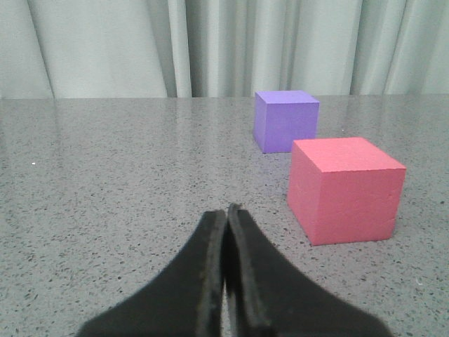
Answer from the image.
If they were matching objects, which would take up fewer pixels in this wrist-camera shot, the purple cube at <285, 120> or the pink-red cube at <344, 189>?
The purple cube
Would a person facing the camera need to reach to their left to get the pink-red cube at <344, 189>?
Yes
If you scatter-plot the objects' pixel coordinates on matplotlib's default y-up axes without inverting them, which of the pink-red cube at <344, 189> or the purple cube at <285, 120> is plotted lower?
The purple cube
If this photo were flipped upside down, would the purple cube at <285, 120> appear above the pink-red cube at <344, 189>?
No
